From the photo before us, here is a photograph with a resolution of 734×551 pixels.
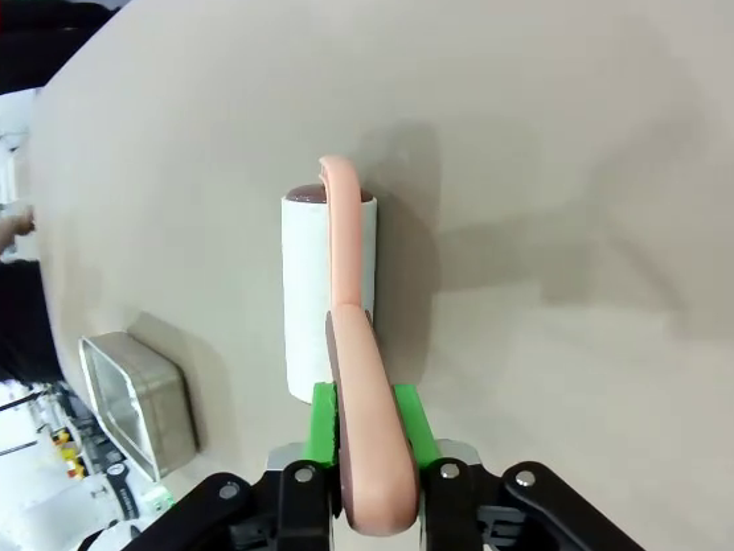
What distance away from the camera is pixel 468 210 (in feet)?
0.689

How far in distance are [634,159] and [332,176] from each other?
0.387ft

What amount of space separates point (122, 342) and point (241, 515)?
1.489 feet

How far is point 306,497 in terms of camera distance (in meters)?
0.098

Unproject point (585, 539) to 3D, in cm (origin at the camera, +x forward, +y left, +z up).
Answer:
(8.0, -4.4, -5.3)

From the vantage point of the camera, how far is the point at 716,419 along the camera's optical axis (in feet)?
0.492

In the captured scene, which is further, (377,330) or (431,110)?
(377,330)

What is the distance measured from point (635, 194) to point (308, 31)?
0.195 metres

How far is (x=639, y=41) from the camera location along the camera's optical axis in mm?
145

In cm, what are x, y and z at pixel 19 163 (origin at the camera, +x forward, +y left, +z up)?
(150.5, 136.4, 45.8)

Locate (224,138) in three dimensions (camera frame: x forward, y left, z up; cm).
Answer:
(32.1, 10.1, 9.8)

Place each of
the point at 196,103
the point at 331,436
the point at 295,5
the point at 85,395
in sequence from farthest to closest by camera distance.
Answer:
1. the point at 85,395
2. the point at 196,103
3. the point at 295,5
4. the point at 331,436

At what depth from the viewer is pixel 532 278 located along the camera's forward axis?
0.196 m

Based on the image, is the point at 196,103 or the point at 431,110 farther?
the point at 196,103

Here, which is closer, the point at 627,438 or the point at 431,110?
the point at 627,438

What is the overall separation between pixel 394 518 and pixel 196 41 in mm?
356

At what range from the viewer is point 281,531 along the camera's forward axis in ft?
0.286

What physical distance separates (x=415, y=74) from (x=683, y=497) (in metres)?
0.228

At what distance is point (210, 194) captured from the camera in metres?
0.343

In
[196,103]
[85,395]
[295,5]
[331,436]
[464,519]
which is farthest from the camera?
[85,395]

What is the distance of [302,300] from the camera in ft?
0.713

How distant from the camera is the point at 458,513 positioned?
0.300ft

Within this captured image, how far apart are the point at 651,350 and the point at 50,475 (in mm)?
4201
